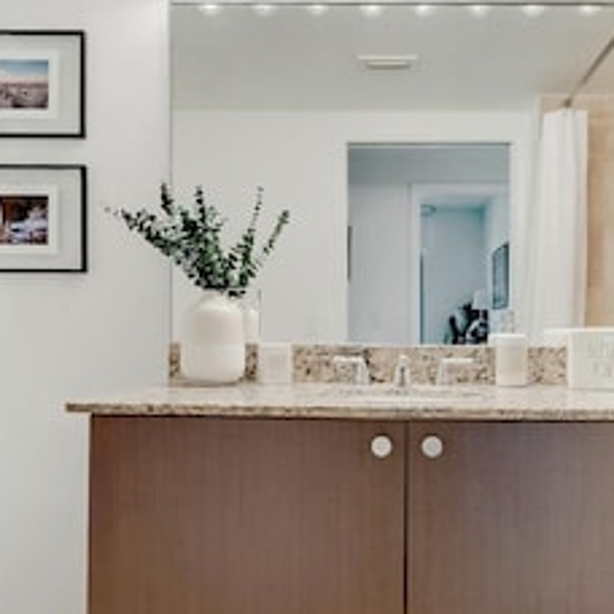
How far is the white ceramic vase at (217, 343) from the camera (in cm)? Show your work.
Edge pixels: (213, 291), (213, 384)
Actual span ≈ 23.2 cm
Span in pixels = 384 − 291 = 93 px
Focal length ≈ 920 px
Distance = focal length × actual span ÷ span in pixels = 920 × 23.2 ÷ 93 = 229.5 cm
